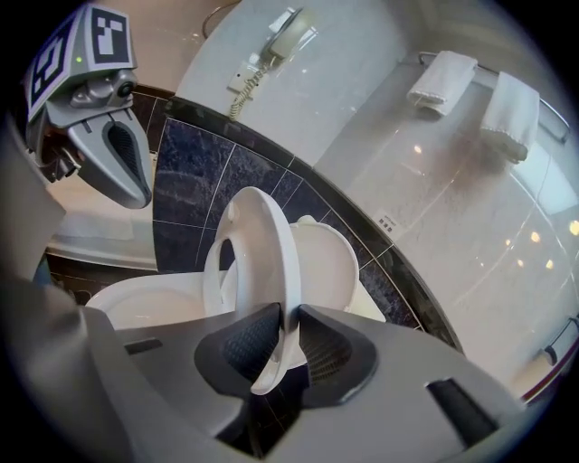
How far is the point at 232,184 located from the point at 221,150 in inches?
5.45

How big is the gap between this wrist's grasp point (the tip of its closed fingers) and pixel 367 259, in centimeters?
36.4

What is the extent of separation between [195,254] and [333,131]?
36.38 inches

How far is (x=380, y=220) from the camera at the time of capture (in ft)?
1.191

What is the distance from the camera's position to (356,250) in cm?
40.9

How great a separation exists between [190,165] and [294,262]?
50.4 cm

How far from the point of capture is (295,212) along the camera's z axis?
0.638 metres

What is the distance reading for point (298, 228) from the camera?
0.330 m

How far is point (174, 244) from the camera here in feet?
1.860

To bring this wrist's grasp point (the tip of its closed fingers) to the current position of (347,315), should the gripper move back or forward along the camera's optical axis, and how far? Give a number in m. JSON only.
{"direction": "back", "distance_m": 0.026}

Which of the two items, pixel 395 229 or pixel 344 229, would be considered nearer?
pixel 395 229

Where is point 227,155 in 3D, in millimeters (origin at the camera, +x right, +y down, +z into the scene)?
(-218, -275, 410)

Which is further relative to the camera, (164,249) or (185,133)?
(164,249)

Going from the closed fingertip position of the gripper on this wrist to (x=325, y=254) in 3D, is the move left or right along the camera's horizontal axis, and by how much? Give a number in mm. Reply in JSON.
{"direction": "right", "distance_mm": 80}

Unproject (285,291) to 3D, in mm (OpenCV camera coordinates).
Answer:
(-4, 44, 103)

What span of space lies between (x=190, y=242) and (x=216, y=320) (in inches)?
28.19

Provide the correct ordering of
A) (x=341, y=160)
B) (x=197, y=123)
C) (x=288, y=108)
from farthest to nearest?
1. (x=341, y=160)
2. (x=288, y=108)
3. (x=197, y=123)

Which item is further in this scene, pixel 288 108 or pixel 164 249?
pixel 164 249

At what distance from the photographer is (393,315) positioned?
11.66 inches

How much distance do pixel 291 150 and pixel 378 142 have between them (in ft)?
1.057

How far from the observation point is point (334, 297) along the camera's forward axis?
0.242 meters

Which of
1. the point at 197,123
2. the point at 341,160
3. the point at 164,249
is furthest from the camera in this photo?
the point at 164,249

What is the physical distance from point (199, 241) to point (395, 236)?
0.824 metres

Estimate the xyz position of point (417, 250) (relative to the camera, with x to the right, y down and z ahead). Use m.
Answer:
(0.331, 0.040, 0.280)

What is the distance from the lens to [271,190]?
23.55 inches

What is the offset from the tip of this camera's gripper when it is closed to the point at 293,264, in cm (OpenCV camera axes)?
(0.9, -2.9, 0.3)

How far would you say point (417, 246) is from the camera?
0.282m
